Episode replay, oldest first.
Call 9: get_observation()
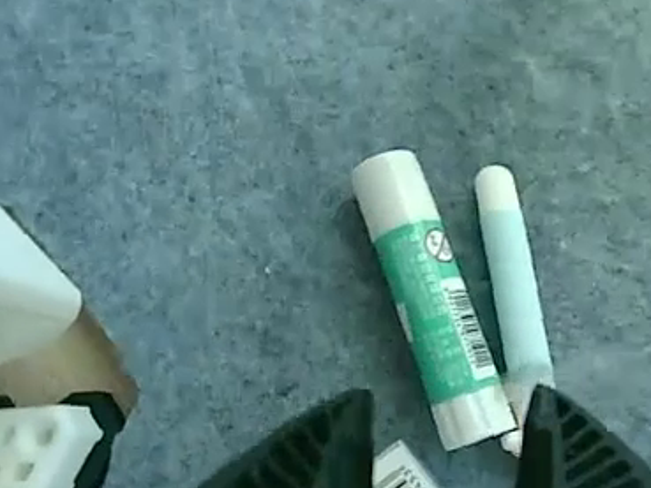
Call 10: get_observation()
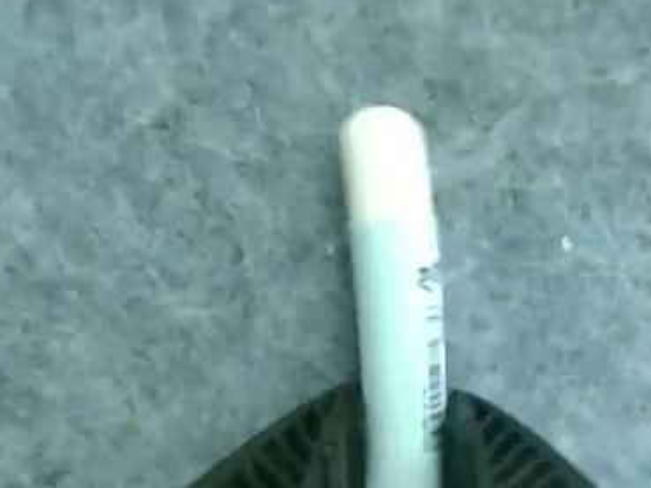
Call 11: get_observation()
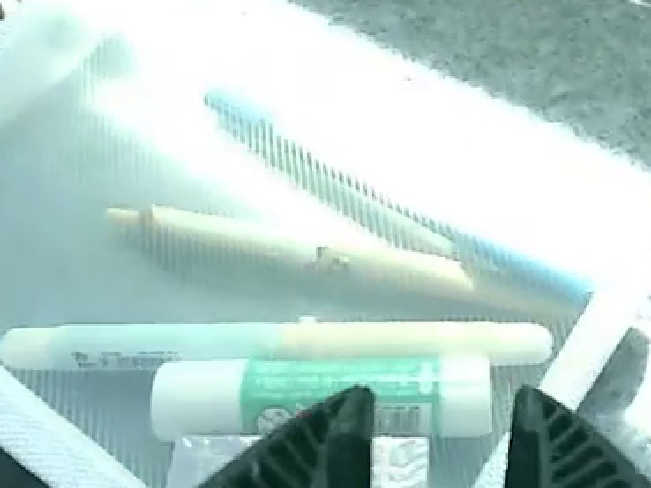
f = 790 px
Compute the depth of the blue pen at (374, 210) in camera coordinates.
~24 cm
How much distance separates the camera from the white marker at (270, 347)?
~21 cm
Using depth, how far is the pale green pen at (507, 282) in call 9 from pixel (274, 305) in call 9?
~7 cm
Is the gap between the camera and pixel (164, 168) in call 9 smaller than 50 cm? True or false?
True
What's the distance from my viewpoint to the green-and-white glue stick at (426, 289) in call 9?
~20 cm
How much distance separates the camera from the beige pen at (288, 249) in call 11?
~24 cm
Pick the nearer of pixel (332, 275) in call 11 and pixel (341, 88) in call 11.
Pixel (332, 275) in call 11
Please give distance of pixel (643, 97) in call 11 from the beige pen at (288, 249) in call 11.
~12 cm
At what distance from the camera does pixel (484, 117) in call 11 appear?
~25 cm
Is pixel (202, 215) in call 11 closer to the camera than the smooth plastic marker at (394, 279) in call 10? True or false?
False
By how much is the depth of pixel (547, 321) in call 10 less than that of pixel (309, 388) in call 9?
10 cm
